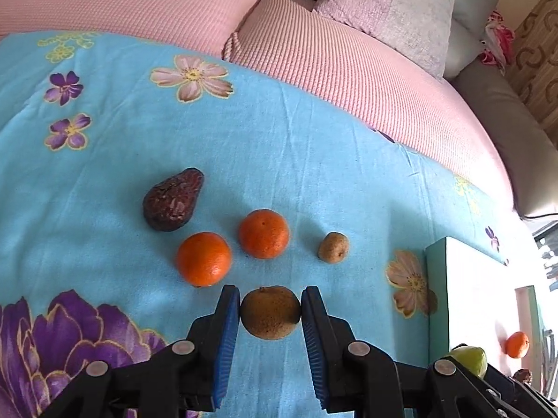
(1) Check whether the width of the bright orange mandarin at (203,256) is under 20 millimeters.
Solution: No
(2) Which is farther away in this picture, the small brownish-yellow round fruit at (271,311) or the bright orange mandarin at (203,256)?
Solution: bright orange mandarin
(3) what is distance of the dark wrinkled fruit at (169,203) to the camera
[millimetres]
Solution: 178
